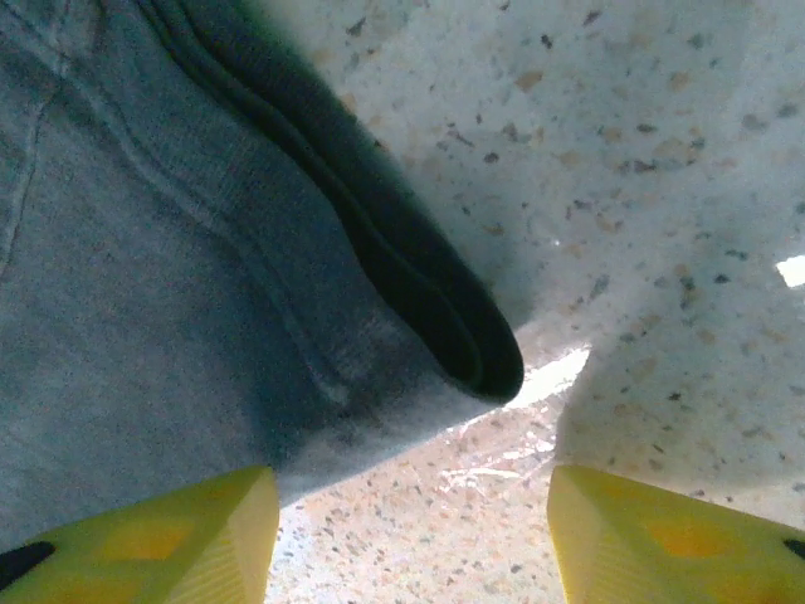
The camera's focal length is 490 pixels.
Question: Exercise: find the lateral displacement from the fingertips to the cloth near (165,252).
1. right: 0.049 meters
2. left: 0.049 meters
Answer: 2

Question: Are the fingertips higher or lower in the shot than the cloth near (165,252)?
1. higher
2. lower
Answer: 2

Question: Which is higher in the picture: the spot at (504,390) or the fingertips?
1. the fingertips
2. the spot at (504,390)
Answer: 2

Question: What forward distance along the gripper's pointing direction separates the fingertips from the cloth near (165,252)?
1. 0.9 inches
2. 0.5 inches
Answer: 1

